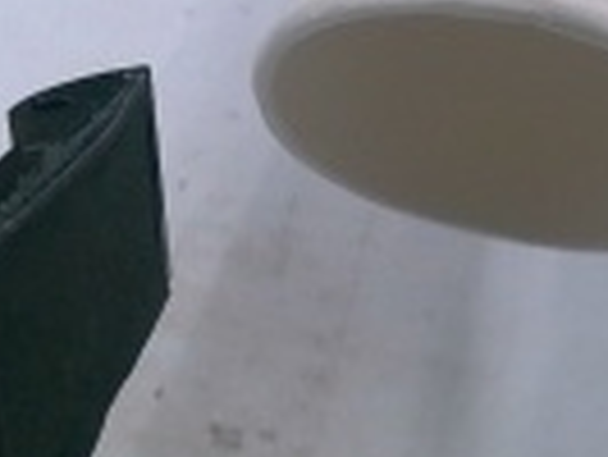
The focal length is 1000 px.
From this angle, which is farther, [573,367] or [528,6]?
[573,367]

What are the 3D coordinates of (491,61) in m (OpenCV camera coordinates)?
(0.020, -0.018, 0.102)

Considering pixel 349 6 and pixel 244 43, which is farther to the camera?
pixel 244 43

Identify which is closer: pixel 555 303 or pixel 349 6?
pixel 349 6

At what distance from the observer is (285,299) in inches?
10.72

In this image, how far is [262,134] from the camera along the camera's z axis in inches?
12.36

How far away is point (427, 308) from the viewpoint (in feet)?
0.88

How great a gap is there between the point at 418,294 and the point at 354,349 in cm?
2.5

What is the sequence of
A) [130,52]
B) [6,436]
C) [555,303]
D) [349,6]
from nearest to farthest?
[6,436] < [349,6] < [555,303] < [130,52]

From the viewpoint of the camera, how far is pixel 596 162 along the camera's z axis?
11.2cm

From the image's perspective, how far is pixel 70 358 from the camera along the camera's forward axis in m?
0.09

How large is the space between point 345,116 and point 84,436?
48mm

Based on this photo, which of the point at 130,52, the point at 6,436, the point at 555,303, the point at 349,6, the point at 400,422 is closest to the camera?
the point at 6,436

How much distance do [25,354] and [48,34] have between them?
0.939 ft

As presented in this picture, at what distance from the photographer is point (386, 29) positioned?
103mm

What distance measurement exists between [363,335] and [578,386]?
57 millimetres

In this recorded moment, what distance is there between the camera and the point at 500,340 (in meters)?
0.26

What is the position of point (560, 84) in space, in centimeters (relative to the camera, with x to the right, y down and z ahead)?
(2.7, -1.5, 10.2)

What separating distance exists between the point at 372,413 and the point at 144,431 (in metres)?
0.05

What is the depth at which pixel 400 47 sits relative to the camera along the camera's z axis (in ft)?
0.34

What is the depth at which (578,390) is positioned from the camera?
251 mm

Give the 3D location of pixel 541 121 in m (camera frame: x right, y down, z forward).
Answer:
(0.027, -0.012, 0.108)

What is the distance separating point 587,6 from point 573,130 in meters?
0.02
